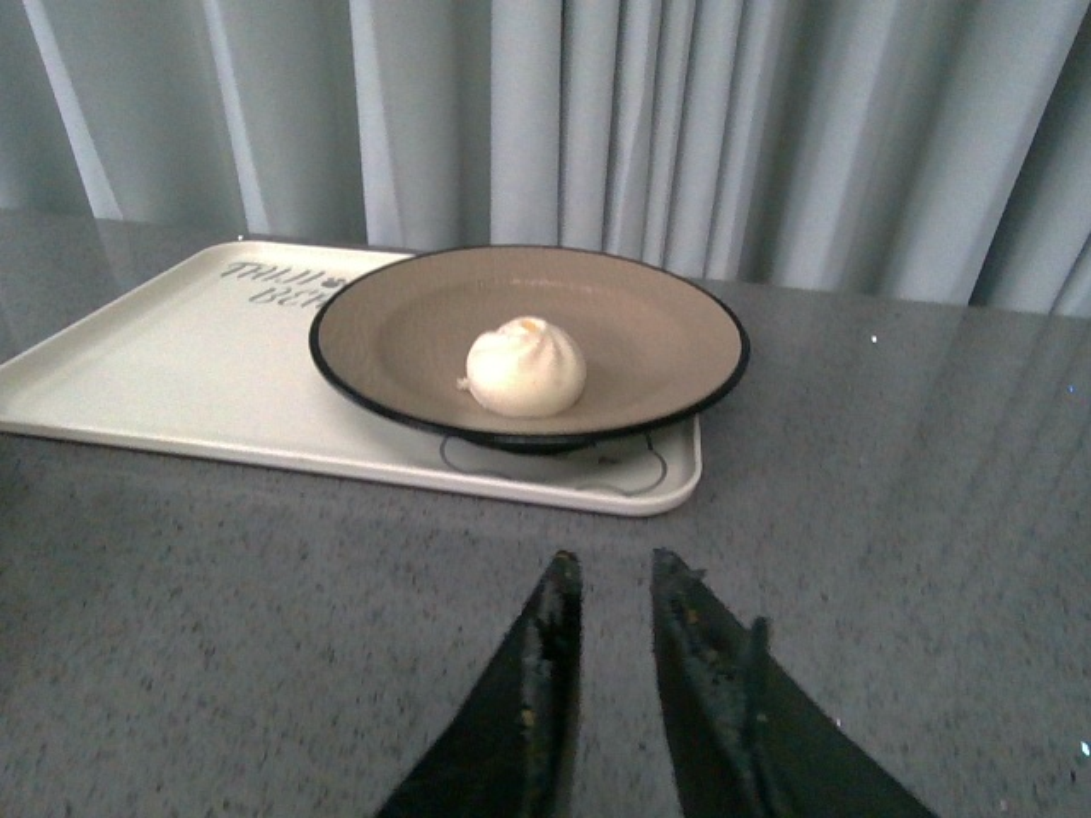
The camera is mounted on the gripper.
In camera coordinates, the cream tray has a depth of 44 centimetres.
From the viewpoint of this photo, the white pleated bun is 33 centimetres away.
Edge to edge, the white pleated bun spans 6 centimetres.
